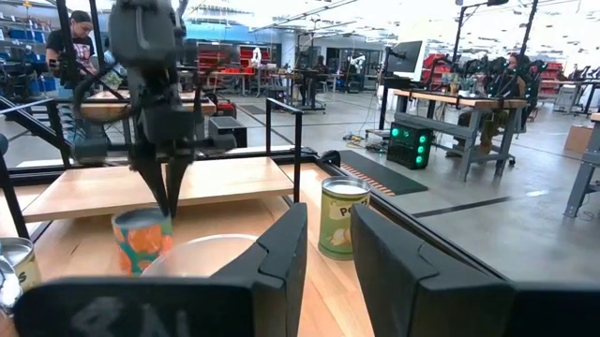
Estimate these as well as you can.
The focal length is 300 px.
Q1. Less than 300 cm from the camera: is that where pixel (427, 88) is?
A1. No

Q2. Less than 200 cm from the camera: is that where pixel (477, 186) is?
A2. No

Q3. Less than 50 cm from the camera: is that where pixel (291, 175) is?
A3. No

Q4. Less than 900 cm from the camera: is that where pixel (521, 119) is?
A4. Yes

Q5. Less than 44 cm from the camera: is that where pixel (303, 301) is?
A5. Yes

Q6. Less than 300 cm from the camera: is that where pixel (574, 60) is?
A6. No

